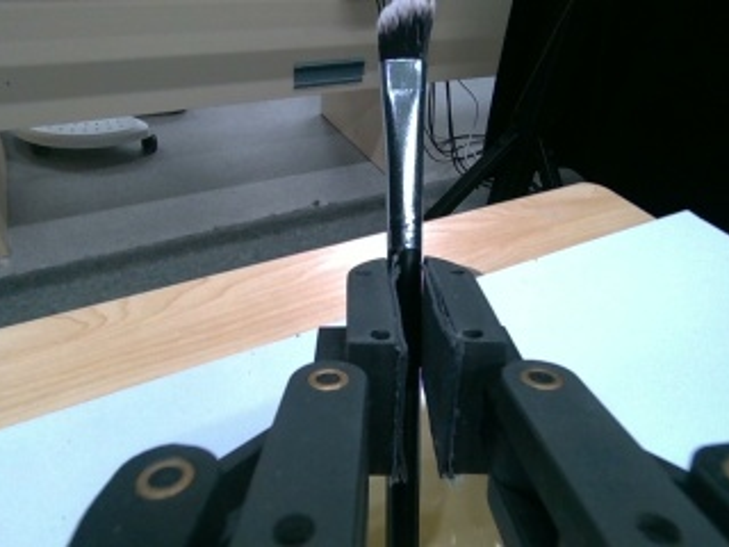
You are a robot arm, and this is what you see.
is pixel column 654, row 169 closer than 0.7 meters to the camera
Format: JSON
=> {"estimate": false}
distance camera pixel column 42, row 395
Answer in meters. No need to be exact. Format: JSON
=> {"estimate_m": 0.28}
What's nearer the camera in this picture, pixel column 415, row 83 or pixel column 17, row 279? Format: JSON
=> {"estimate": "pixel column 415, row 83"}
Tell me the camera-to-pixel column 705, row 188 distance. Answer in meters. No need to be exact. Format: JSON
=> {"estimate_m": 1.05}
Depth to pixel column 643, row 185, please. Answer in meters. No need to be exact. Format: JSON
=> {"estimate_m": 1.18}
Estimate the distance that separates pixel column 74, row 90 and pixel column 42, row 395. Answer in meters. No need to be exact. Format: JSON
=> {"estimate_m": 1.06}
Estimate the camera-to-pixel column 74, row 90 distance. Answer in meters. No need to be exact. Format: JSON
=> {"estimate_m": 1.09}
